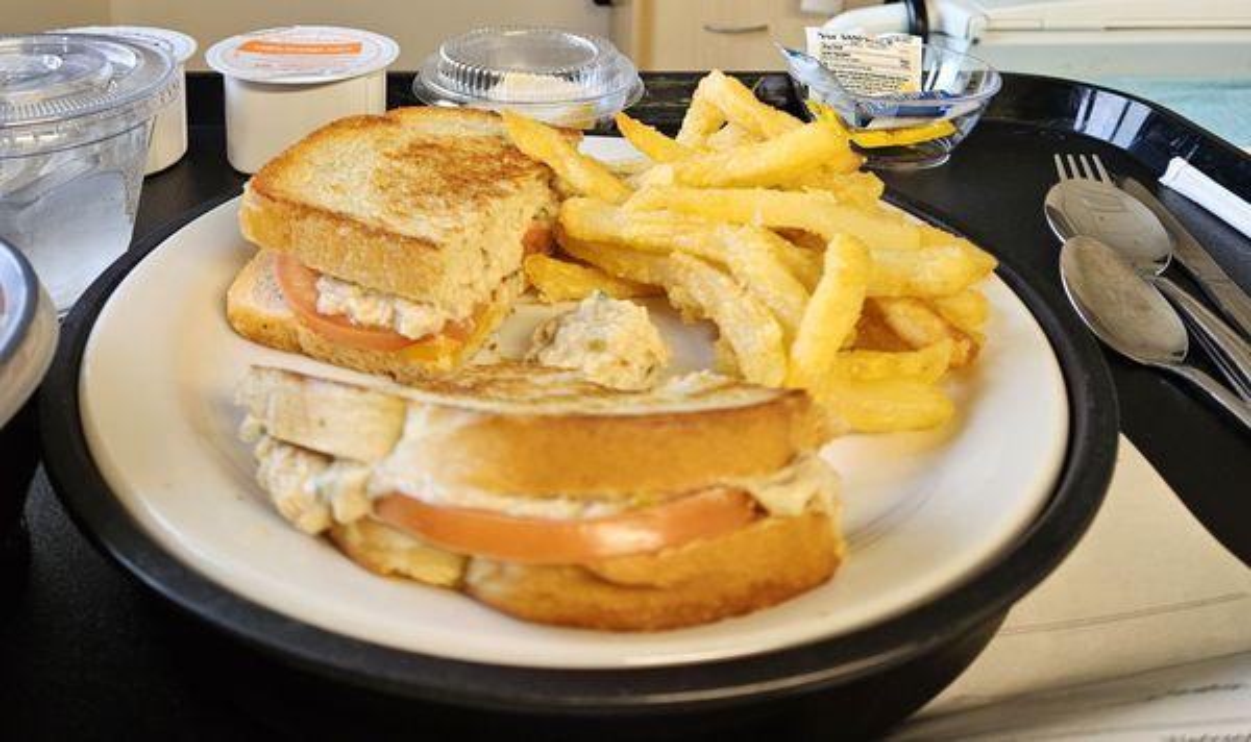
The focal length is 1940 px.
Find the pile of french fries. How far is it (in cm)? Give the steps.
Pixel: (772, 255)
Endpoints: (505, 121), (976, 355)
Size in pixels = sqrt((976 - 505)^2 + (355 - 121)^2) = 526 px
True size: about 14.2 cm
Distance = focal length * true size / size in pixels = 1940 * 14.2 / 526 = 52.4 cm
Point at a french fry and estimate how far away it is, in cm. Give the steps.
Pixel: (778, 211)
Endpoints: (636, 192), (918, 232)
Size in pixels = sqrt((918 - 636)^2 + (232 - 192)^2) = 285 px
True size: about 7.7 cm
Distance = focal length * true size / size in pixels = 1940 * 7.7 / 285 = 52.4 cm
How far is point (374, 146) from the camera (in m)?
0.59
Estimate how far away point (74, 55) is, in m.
0.60
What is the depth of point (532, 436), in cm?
39.7
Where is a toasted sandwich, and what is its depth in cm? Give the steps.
Pixel: (559, 488)
Endpoints: (255, 451), (835, 522)
Size in pixels = sqrt((835 - 255)^2 + (522 - 451)^2) = 584 px
True size: about 12.0 cm
Distance = focal length * true size / size in pixels = 1940 * 12.0 / 584 = 39.9 cm
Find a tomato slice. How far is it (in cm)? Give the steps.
Pixel: (570, 532)
Endpoints: (378, 515), (753, 515)
Size in pixels = 753 - 378 = 375 px
True size: about 7.6 cm
Distance = focal length * true size / size in pixels = 1940 * 7.6 / 375 = 39.3 cm
